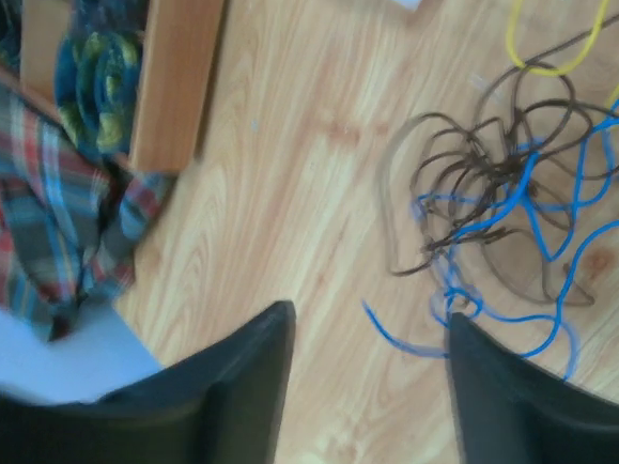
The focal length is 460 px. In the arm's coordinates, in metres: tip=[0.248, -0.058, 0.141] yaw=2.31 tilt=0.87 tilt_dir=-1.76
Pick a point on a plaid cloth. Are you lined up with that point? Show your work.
Plaid cloth: pixel (51, 213)
Where the gripper would land, going straight down: (507, 255)
Gap right in the picture ≈ -0.427 m
Gap up in the picture ≈ -0.005 m, after correcting for the viewing angle (in raw pixels, the point is above the landing spot)
Picture right, in the arm's axes = (cos(yaw), sin(yaw)) = (cos(2.31), sin(2.31)) = (-0.674, 0.739)
Picture up, in the arm's axes = (-sin(yaw), cos(yaw)) = (-0.739, -0.674)
Move = gap right · picture right + gap up · picture up = -0.427 · (-0.674, 0.739) + (-0.005) · (-0.739, -0.674) = (0.291, -0.312) m
Goal = tip + move = (0.248, -0.058) + (0.291, -0.312) = (0.539, -0.370) m
Distance to move = √(0.291² + (-0.312)²) = 0.427 m
Lined up (within 0.02 m)? 0.427 ≥ 0.02, so no
